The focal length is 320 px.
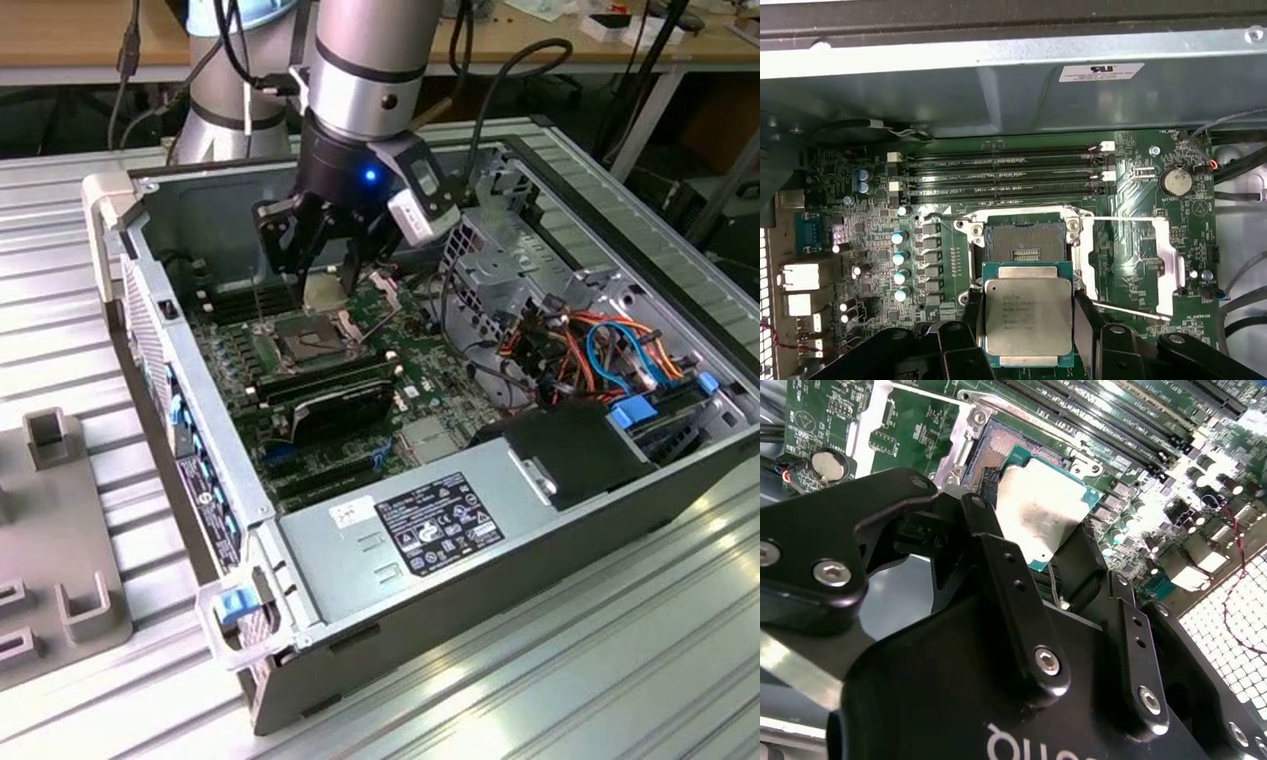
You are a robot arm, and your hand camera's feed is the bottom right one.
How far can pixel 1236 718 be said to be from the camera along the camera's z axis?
0.09 metres

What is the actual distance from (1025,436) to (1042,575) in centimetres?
11.5

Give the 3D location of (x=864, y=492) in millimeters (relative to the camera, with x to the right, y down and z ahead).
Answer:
(-42, -22, 89)

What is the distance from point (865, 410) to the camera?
14.5 centimetres

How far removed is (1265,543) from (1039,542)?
15.9cm

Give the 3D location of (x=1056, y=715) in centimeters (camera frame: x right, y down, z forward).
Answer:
(0.9, 3.1, 6.7)

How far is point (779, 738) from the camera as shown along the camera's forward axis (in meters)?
0.14

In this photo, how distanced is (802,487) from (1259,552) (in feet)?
1.05

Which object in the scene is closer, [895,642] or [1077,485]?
[895,642]

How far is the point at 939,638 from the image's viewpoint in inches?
2.69

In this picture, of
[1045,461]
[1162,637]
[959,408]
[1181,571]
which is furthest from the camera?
[1181,571]

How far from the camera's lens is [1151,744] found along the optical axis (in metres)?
0.07

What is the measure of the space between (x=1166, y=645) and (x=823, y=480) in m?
0.23

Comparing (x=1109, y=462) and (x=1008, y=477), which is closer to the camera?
(x=1008, y=477)

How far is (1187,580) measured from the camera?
233mm

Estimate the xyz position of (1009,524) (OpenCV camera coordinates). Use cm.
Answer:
(-0.1, -2.2, 15.5)

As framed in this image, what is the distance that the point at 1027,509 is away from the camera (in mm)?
150

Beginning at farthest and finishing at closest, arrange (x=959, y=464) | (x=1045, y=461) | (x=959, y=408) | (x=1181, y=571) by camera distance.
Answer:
(x=1181, y=571) → (x=959, y=464) → (x=959, y=408) → (x=1045, y=461)

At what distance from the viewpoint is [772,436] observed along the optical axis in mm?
210

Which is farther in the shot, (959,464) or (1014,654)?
(959,464)

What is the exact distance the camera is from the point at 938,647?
0.218ft

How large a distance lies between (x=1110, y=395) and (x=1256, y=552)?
0.467 ft
